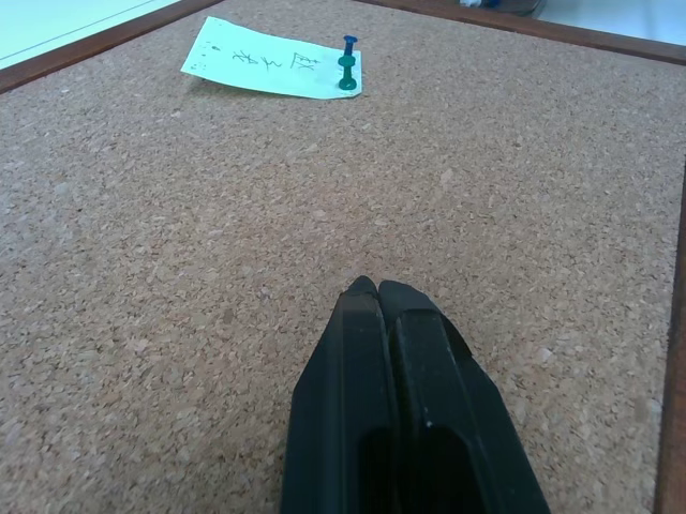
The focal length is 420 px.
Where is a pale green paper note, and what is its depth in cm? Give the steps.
Position in the image: (272, 73)
Opposite edges: (191, 48), (361, 71)
Apparent span = sqrt((361 - 191)^2 + (71 - 48)^2) = 172 px
Physical span ≈ 7.8 cm
Distance from the camera = focal length * physical span / apparent span = 420 * 7.8 / 172 = 19.0 cm
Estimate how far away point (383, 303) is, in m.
0.089
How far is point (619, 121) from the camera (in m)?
0.170
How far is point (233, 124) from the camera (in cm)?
16.6
